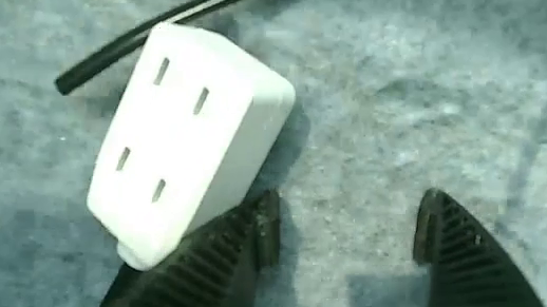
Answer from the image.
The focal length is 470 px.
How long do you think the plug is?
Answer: Roughly 2.1 inches
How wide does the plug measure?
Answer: Roughly 1.3 inches
